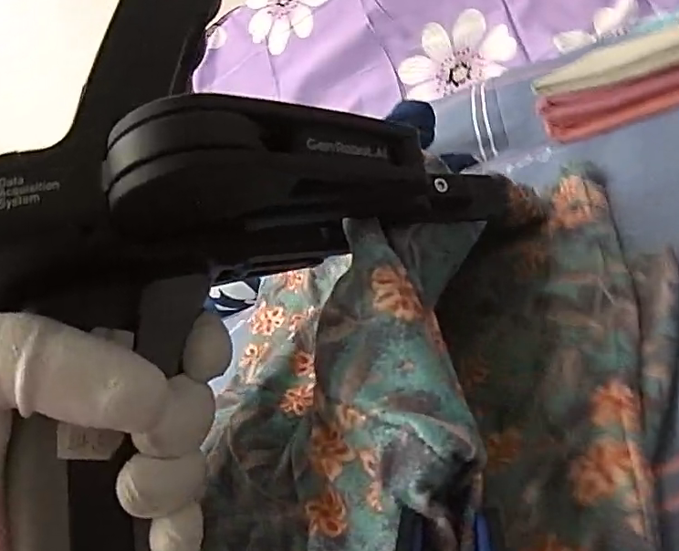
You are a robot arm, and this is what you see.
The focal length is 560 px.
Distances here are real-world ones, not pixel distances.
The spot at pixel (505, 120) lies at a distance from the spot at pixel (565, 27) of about forty-two centimetres.
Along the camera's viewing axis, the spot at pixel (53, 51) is one hundred fifty-two centimetres out.
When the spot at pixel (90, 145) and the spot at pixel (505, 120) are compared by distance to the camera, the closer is the spot at pixel (90, 145).
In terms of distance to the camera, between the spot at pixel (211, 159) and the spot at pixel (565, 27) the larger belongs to the spot at pixel (565, 27).
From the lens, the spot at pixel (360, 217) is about sixteen centimetres away.
